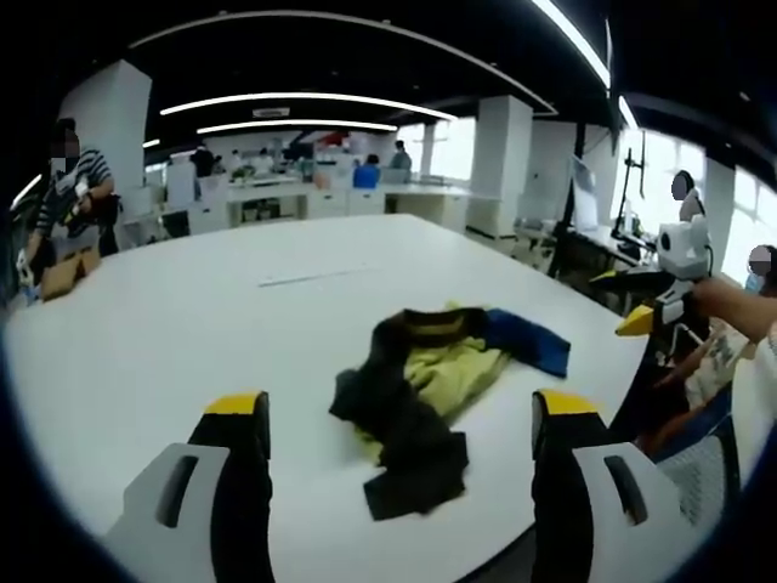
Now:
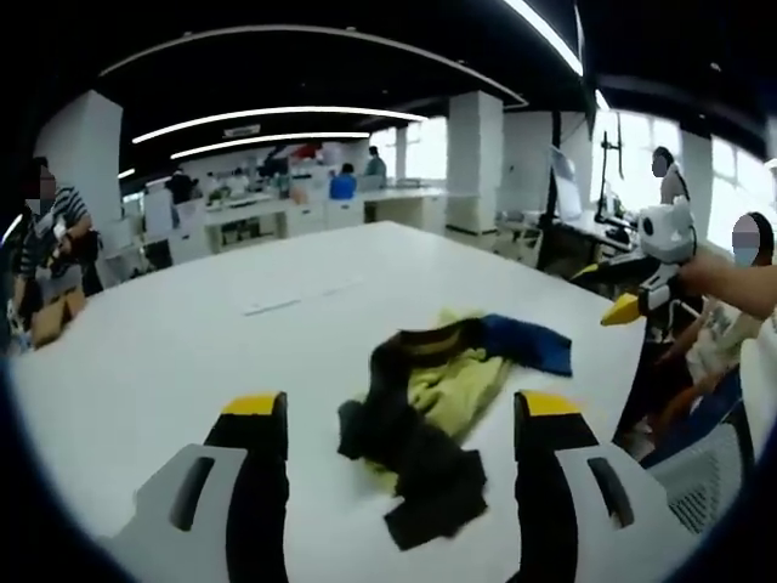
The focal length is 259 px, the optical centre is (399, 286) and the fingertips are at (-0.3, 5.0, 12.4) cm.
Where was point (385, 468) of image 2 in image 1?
[373, 438]
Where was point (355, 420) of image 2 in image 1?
[351, 390]
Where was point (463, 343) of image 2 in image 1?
[465, 330]
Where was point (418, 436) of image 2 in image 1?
[411, 414]
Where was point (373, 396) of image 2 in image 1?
[370, 367]
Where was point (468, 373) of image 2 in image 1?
[465, 360]
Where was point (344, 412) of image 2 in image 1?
[341, 379]
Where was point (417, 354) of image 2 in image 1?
[418, 333]
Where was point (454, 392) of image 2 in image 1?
[449, 375]
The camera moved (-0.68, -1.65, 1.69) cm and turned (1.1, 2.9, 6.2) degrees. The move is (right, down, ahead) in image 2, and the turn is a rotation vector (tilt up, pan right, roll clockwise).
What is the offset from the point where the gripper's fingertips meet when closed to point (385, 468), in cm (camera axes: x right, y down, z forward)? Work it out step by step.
Same point in image 1: (373, 438)
Lens distortion: too large to triangulate
Depth by eye: about 20.0 cm
Right of the camera: about -1.3 cm
Down from the camera: about 17.2 cm
From the fingertips = (right, down, depth) - fingertips = (-1.3, 17.2, 20.0) - (-0.3, 5.0, 12.4) = (-1.0, 12.2, 7.6) cm
Would the fingertips close on that exact spot? no
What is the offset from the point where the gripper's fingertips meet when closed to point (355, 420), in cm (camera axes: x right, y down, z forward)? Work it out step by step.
Same point in image 1: (351, 390)
Lens distortion: too large to triangulate
Depth by eye: about 19.5 cm
Right of the camera: about -3.7 cm
Down from the camera: about 11.3 cm
From the fingertips = (right, down, depth) - fingertips = (-3.7, 11.3, 19.5) - (-0.3, 5.0, 12.4) = (-3.4, 6.3, 7.1) cm
Would the fingertips close on that exact spot? no
